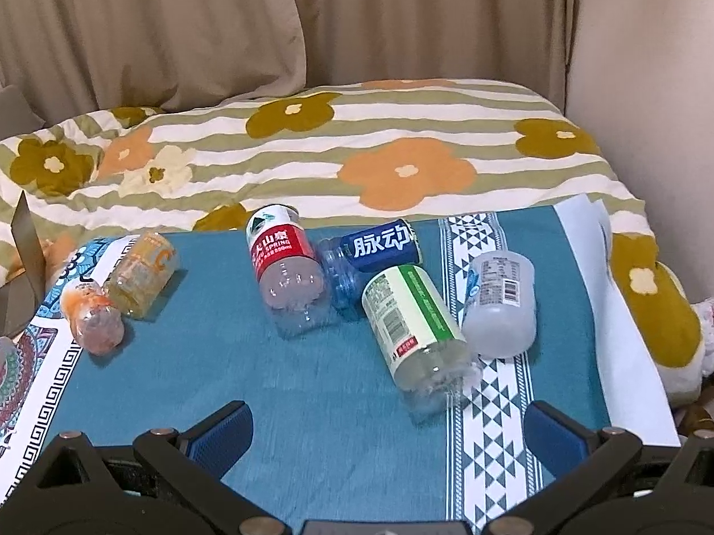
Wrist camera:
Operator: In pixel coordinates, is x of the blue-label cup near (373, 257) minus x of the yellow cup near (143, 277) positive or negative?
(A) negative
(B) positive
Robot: (B) positive
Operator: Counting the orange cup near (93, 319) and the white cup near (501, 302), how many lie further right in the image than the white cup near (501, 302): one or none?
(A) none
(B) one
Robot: (A) none
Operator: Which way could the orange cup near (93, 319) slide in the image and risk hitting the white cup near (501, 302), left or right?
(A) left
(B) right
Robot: (B) right
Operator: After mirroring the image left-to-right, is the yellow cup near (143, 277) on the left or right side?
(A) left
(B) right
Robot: (B) right
